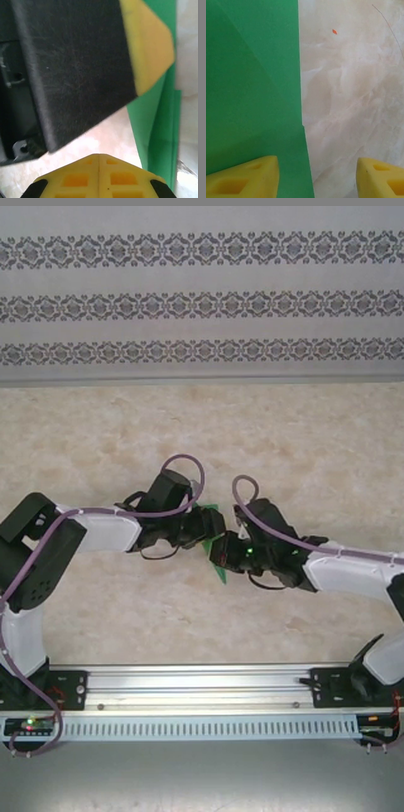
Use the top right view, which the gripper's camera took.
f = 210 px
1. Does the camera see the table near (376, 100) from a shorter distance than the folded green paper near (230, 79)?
No
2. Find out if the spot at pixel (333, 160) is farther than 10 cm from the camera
Yes
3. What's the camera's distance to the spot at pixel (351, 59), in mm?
Measured from the camera, the spot at pixel (351, 59) is 126 mm away.
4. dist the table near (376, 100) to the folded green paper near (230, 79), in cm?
Between the table near (376, 100) and the folded green paper near (230, 79), the distance is 11.9 cm.
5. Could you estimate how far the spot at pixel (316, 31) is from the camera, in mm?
The depth of the spot at pixel (316, 31) is 102 mm.
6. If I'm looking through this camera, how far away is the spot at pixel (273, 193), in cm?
The depth of the spot at pixel (273, 193) is 8.9 cm.
